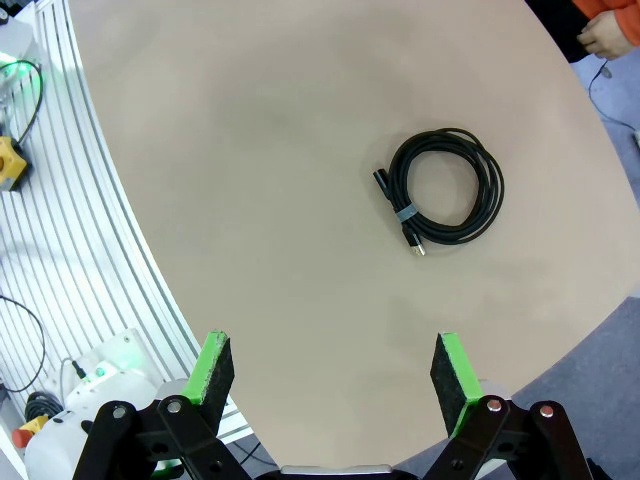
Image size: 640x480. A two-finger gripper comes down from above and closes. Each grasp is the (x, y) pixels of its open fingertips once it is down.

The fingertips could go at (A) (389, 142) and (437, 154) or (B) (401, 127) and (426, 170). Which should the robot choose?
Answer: B

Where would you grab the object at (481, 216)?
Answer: [[463, 177], [498, 160]]

